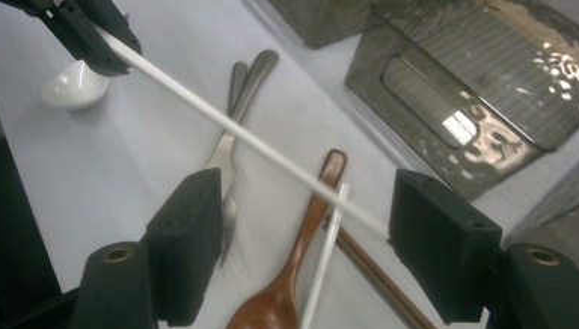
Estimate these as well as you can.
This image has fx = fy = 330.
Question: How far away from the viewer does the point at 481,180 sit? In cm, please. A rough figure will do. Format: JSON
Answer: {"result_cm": 24}

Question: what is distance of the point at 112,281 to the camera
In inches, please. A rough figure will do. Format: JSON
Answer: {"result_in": 2}

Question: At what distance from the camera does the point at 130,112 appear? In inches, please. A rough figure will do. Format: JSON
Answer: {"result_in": 10}

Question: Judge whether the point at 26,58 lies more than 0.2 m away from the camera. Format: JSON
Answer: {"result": true}

